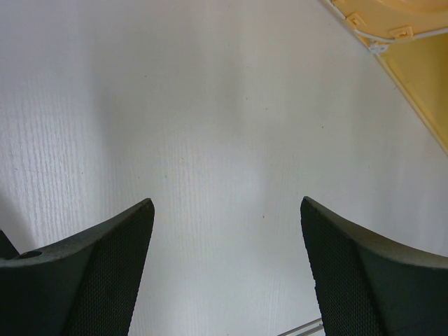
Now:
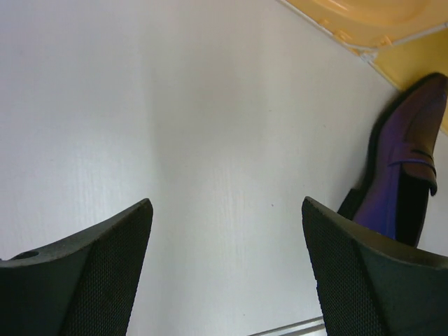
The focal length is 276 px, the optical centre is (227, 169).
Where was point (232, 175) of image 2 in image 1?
[218, 184]
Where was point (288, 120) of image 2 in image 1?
[287, 118]
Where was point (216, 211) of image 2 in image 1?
[198, 226]
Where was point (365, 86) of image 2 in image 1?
[369, 82]
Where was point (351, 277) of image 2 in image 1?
on the gripper
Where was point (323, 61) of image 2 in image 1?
[330, 49]
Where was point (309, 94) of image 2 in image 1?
[311, 88]
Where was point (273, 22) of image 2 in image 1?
out of view
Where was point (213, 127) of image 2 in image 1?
[198, 124]
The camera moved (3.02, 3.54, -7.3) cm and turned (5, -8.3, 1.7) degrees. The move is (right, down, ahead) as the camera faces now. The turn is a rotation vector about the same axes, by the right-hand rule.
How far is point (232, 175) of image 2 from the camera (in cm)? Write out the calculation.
Same point in image 1: (218, 184)
Lens distortion: small
With the camera's turn undone = (218, 184) rotated by (-5, 8.3, -1.7) degrees = (259, 208)
Parallax in y = 208 − 175 = 33 px
Pixels from centre = 208 − 169 = 39 px
Depth = (focal length × move down − pixels from centre × move ahead) ÷ parallax = (276 × 3.54 − 39 × (-7.3)) ÷ 33 = (977.04 − (-284.7)) ÷ 33 = 1261.74 ÷ 33 = 38.2 cm
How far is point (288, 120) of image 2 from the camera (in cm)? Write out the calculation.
Same point in image 1: (287, 118)
Lens distortion: small
With the camera's turn undone = (287, 118) rotated by (-5, 8.3, -1.7) degrees = (328, 139)
Parallax in x = 328 − 288 = 40 px
Pixels from centre = 328 − 227 = 101 px
Depth = (focal length × move right − pixels from centre × move ahead) ÷ parallax = (276 × 3.02 − 101 × (-7.3)) ÷ 40 = (833.52 − (-737.3)) ÷ 40 = 1570.82 ÷ 40 = 39.3 cm
